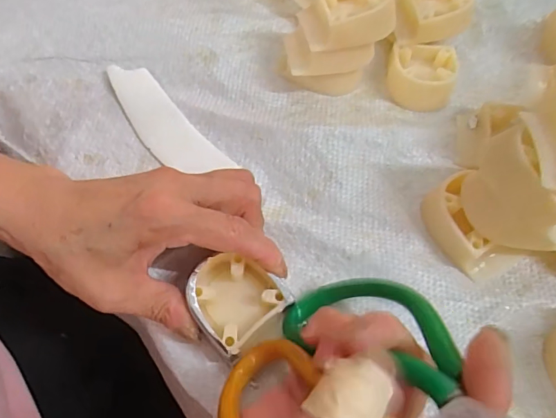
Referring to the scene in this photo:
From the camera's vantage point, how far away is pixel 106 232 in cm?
19.0

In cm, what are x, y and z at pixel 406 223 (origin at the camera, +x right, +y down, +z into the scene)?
(8.0, 0.9, 25.5)

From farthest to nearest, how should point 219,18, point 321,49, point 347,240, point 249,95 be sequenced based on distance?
point 219,18
point 249,95
point 321,49
point 347,240

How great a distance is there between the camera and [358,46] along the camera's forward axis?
0.895 ft

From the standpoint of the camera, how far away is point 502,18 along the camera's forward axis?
35.5 centimetres

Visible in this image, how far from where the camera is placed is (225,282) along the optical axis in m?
0.23

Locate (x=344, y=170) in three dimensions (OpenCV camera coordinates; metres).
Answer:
(0.043, -0.025, 0.270)

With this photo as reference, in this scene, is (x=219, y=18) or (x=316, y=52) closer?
(x=316, y=52)

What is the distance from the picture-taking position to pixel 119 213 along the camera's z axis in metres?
0.19

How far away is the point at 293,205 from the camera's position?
0.864ft

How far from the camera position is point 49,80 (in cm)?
30.9

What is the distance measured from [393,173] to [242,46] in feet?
0.51

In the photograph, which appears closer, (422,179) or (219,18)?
(422,179)

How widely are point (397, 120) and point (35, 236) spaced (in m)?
0.24

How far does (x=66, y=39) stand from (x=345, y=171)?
0.771 feet

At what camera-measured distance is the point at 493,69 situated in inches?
12.78

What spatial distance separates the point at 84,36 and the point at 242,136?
0.15 meters

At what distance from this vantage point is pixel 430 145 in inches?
11.12

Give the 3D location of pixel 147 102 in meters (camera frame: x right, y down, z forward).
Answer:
(-0.094, -0.077, 0.296)

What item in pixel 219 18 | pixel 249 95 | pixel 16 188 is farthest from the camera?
pixel 219 18

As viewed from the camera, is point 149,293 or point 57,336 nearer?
point 149,293

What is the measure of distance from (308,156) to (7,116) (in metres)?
0.22

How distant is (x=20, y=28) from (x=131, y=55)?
0.09 m
